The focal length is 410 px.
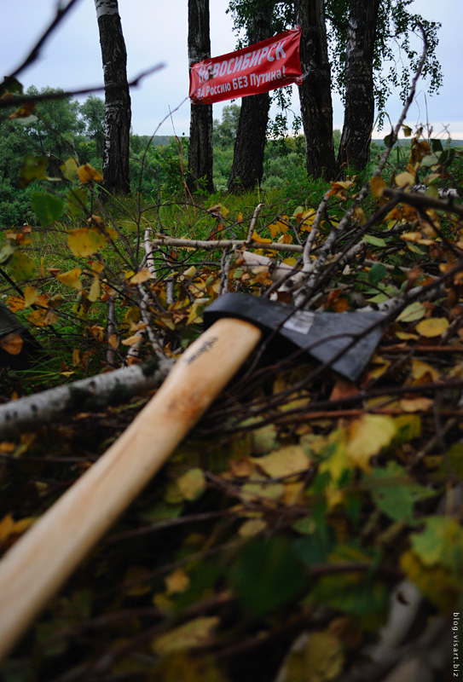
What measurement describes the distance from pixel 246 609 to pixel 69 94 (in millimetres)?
836

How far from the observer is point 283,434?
93 cm

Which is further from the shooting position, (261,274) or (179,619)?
(261,274)

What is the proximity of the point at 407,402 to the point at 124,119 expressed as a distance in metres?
7.77

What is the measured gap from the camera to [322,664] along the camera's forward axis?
1.80 ft

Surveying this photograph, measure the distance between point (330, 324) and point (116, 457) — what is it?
2.08 ft

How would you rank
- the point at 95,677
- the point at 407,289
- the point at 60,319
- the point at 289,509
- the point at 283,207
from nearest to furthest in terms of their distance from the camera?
the point at 95,677 < the point at 289,509 < the point at 407,289 < the point at 60,319 < the point at 283,207

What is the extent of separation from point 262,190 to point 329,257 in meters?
4.80

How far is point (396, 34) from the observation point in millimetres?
13703

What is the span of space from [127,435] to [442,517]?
0.54m

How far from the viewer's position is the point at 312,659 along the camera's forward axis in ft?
1.81

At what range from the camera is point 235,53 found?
19.9ft

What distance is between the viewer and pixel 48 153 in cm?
163

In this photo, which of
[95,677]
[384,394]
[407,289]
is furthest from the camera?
[407,289]

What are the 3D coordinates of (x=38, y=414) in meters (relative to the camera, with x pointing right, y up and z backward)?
(-0.42, -0.16, -0.89)

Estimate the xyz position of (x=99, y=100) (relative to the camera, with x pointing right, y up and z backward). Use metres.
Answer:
(-13.52, 24.64, -42.22)

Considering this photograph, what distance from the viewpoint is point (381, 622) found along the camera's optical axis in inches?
20.8

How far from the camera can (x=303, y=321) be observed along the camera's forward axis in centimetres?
108

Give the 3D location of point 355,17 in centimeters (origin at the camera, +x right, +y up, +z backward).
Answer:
(167, 434, -554)

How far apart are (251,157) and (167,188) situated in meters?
1.99

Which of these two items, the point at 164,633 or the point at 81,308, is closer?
the point at 164,633

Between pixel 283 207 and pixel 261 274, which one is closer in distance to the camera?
pixel 261 274

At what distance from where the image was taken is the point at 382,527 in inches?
27.7
